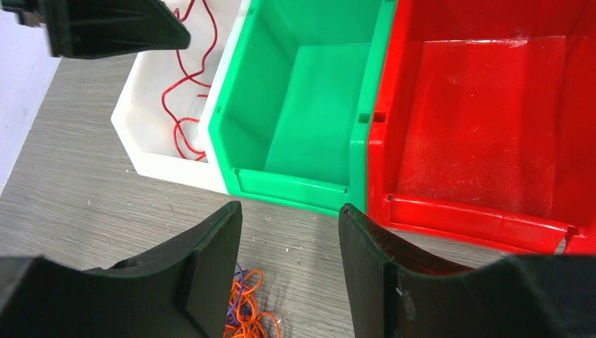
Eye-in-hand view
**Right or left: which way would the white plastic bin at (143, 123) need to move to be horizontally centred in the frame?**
Right

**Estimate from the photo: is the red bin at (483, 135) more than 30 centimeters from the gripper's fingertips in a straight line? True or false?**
False

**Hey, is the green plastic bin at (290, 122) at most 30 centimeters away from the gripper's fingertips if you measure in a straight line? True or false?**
True

